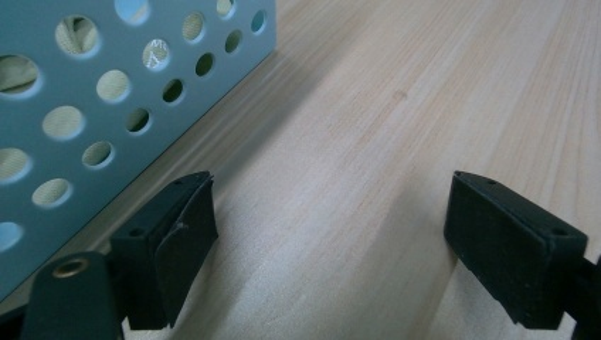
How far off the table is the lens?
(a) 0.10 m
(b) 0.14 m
a
